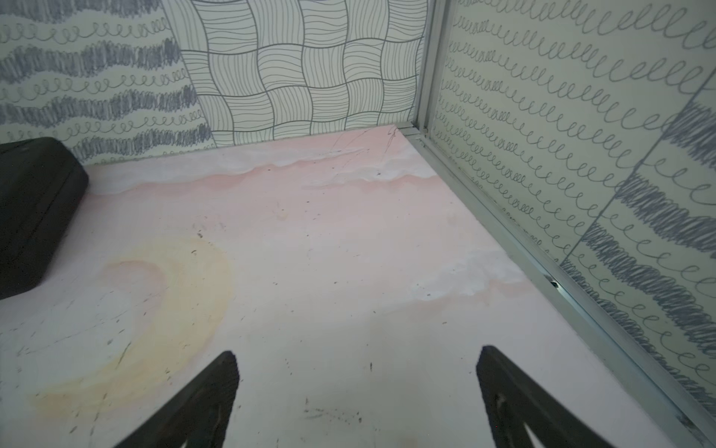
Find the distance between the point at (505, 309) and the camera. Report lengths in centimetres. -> approx. 21.6 cm
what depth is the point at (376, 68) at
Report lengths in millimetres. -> approx. 441 mm
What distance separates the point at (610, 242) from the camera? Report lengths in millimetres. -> approx. 250 mm
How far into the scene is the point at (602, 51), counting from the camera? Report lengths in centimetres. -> approx. 22.8 cm
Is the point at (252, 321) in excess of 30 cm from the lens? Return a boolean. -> false
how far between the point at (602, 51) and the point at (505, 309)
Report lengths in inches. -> approx. 9.3 in
